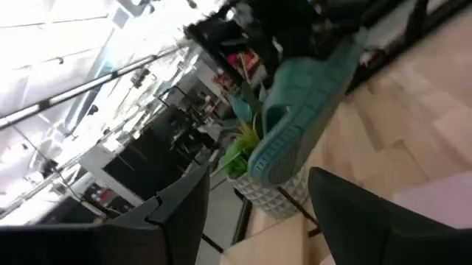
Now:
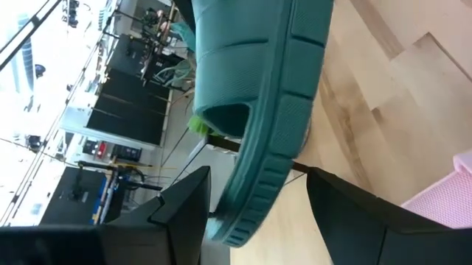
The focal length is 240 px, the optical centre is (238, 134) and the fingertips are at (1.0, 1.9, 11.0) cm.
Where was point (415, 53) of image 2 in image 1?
[392, 150]
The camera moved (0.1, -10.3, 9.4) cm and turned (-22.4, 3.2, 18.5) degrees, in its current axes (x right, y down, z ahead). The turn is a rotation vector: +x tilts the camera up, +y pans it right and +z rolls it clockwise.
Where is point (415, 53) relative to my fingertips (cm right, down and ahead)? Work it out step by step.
Same point in image 1: (392, 150)
Lens distortion: small
With the camera's turn undone = (392, 150) rotated by (22.4, -3.2, -18.5) degrees = (368, 4)
Disparity in y = 4 − 53 = -49 px
Pixels from centre = 4 − 134 = -130 px
Depth = (focal length × move down − pixels from centre × move ahead) ÷ disparity = (240 × (-10.3) − (-130) × 9.4) ÷ (-49) = (-2472 − (-1222)) ÷ (-49) = -1250 ÷ (-49) = 25.5 cm
Right of the camera ≈ 19.1 cm
Down from the camera ≈ -8.8 cm
From the fingertips = (right, down, depth) − fingertips = (19.1, -8.8, 25.5) − (1.0, 1.9, 11.0) = (18.1, -10.7, 14.5) cm
Between the fingers? no
